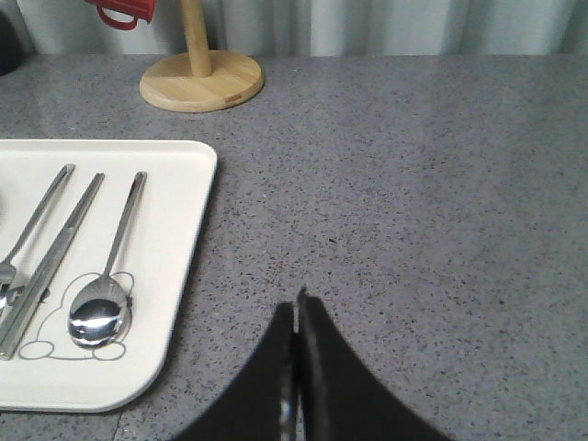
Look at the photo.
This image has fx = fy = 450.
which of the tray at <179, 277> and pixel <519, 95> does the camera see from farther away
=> Out of the tray at <179, 277> and pixel <519, 95>, the one further from the camera is pixel <519, 95>.
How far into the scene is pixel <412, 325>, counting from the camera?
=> The range from the camera to pixel <412, 325> is 299 mm.
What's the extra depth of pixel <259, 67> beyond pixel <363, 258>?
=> Taking pixel <363, 258> as the reference, pixel <259, 67> is farther away by 223 mm.
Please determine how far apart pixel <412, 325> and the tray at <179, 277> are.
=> The straight-line distance between pixel <412, 325> and the tray at <179, 277> is 162 mm.
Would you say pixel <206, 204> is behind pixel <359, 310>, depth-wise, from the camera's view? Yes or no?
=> Yes.
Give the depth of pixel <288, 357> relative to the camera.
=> Pixel <288, 357> appears at a camera distance of 86 mm.
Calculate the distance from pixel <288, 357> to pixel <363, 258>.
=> The real-world distance between pixel <288, 357> and pixel <363, 258> is approximately 264 mm.
